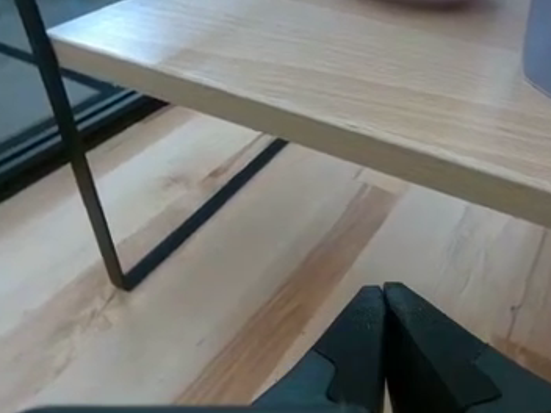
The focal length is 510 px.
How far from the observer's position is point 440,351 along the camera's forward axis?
71mm

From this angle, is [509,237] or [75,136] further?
[509,237]

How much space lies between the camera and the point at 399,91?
176 millimetres

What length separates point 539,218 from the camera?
0.138m

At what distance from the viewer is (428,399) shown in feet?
0.229

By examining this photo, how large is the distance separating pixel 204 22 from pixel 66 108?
0.066 meters

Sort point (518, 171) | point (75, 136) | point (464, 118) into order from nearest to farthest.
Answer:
point (518, 171) < point (464, 118) < point (75, 136)

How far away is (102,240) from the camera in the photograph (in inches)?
10.51

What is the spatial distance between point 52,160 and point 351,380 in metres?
0.360

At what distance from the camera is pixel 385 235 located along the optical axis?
34.2 cm

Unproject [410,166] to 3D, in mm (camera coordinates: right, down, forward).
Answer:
(42, -12, 152)

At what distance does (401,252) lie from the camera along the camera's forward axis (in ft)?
1.075

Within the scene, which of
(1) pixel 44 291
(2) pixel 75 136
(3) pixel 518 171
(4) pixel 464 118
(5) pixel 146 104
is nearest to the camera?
(3) pixel 518 171

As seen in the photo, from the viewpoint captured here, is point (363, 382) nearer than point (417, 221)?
Yes

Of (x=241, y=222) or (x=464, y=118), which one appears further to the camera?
(x=241, y=222)

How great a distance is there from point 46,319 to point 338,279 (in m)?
0.167

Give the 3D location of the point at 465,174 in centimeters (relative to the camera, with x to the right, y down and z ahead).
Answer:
(5.6, -0.9, 14.4)

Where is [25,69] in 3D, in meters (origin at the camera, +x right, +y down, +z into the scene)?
(-1.106, -0.611, 2.400)

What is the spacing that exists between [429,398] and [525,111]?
130 mm

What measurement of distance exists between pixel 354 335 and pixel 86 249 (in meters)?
0.285

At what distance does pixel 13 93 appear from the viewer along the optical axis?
224.2 cm

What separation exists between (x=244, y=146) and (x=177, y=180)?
67 mm

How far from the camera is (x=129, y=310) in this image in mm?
295
